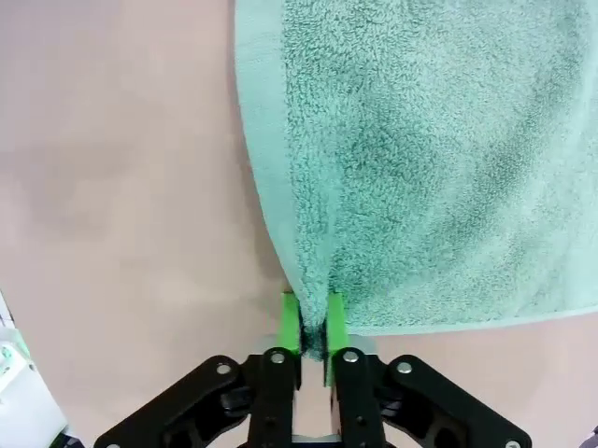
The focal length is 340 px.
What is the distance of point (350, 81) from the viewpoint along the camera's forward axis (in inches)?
4.39

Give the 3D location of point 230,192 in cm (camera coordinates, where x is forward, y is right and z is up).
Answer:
(13.5, -2.9, 1.5)

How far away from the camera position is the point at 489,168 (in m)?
0.12

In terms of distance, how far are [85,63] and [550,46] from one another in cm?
20.4

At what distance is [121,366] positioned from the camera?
17.1 cm

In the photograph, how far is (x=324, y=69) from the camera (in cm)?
10.9

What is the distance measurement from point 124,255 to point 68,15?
117 mm

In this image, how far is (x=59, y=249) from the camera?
14.2cm

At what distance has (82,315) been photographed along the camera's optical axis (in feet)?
0.52

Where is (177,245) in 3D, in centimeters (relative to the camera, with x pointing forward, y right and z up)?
(14.3, -5.5, -0.7)

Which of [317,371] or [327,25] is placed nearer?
[327,25]

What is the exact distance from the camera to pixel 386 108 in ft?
0.38

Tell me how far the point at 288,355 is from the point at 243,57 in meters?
0.10

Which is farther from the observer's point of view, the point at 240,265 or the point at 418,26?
the point at 240,265

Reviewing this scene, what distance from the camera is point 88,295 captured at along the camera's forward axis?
0.501 ft

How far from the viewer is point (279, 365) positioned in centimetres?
9.8

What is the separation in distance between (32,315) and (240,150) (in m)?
0.17

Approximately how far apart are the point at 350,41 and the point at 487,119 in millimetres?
65

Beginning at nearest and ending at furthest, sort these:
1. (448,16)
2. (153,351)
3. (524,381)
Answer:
(448,16)
(153,351)
(524,381)

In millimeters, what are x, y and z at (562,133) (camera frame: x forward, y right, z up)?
(118, 121, 45)

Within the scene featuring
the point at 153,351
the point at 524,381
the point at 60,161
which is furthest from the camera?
the point at 524,381

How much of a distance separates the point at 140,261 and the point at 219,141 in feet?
0.22

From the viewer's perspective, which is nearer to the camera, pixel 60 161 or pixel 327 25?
pixel 327 25
